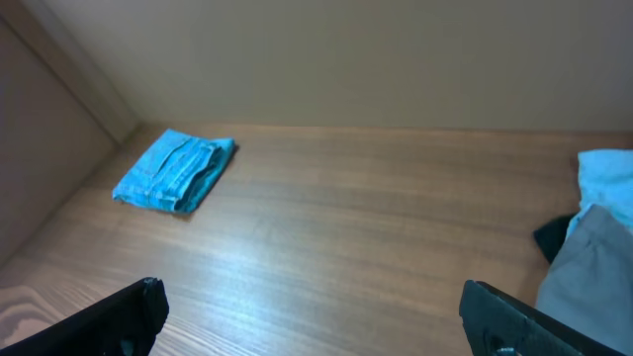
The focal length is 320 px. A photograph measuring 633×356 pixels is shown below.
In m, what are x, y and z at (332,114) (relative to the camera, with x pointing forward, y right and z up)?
(0.747, 0.045, 0.146)

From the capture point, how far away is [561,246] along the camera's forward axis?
17.23 inches

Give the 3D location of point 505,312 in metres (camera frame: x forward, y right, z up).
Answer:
(0.074, 0.045, -0.032)

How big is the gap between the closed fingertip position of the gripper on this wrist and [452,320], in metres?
0.42

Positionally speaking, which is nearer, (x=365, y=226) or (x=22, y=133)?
(x=365, y=226)

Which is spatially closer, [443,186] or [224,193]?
[443,186]

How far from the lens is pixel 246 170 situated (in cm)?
75.4

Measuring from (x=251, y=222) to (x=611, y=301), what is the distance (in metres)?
0.55

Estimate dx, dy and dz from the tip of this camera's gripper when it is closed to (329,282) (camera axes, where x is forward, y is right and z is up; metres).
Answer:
(0.424, 0.027, -0.135)

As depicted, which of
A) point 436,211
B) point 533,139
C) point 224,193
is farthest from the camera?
point 224,193

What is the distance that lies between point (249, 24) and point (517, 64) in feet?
1.60

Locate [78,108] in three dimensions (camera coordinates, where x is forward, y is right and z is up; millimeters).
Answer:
(888, -656, 192)

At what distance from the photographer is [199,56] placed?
74.7 cm

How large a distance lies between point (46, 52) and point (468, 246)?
1055 mm

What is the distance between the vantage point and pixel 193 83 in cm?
83.0

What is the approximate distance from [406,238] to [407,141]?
9.10 inches

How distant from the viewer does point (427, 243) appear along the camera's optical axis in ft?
1.70

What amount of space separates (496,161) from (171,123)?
895mm

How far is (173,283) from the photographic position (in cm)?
59.8

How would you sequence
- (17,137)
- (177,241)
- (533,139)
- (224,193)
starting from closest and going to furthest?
(533,139)
(177,241)
(224,193)
(17,137)

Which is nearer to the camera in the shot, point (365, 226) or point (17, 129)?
point (365, 226)

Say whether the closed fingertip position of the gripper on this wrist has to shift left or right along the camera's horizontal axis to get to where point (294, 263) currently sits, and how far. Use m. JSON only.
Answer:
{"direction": "left", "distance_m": 0.033}

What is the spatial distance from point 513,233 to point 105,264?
2.564ft

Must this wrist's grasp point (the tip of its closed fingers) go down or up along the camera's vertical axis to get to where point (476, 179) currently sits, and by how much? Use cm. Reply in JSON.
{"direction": "up", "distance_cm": 3.0}

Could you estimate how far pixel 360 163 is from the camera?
0.67 metres

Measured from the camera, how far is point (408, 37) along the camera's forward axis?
54.5cm

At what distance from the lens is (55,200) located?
0.87m
